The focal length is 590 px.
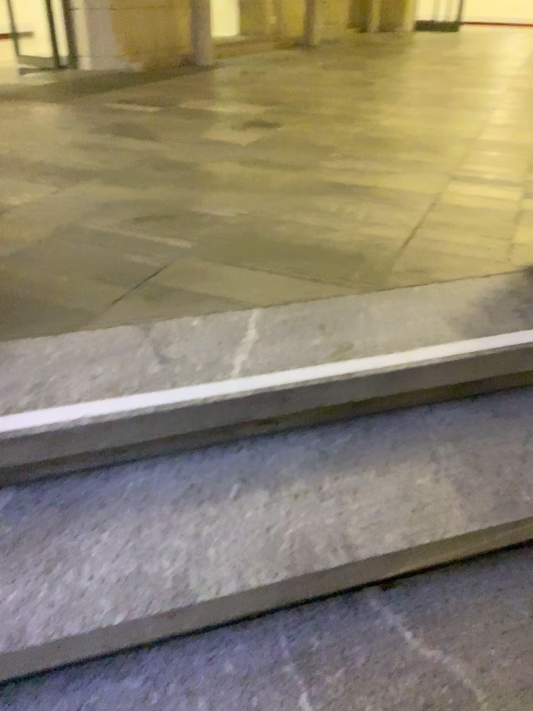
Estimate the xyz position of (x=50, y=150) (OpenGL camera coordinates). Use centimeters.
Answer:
(-107, 98, -296)

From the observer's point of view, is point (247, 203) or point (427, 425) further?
point (247, 203)

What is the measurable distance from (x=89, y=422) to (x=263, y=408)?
1.15 feet

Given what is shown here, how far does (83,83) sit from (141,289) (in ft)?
13.4

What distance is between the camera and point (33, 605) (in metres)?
0.96

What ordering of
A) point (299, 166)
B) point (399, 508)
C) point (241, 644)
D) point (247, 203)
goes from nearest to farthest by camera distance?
1. point (241, 644)
2. point (399, 508)
3. point (247, 203)
4. point (299, 166)

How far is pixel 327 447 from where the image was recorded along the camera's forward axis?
1.30 metres

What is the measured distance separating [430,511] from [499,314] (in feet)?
2.00

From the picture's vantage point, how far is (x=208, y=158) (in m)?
2.85

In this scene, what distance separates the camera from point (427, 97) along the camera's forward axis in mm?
4594

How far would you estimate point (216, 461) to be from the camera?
125cm

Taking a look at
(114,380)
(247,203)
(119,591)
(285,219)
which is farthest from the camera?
(247,203)

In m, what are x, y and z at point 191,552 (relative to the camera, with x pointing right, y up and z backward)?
(-0.13, -0.36, -1.05)

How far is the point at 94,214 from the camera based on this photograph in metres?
2.12

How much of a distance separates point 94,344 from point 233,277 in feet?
1.58

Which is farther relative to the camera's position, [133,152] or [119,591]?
[133,152]

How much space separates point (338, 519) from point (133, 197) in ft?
5.30

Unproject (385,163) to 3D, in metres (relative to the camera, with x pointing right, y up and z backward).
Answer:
(0.57, 0.87, -2.82)

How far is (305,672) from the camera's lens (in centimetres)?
103

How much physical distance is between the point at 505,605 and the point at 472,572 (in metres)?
0.09

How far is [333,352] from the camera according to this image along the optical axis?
1.34 metres

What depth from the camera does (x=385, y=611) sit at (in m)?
1.13

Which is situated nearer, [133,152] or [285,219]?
[285,219]
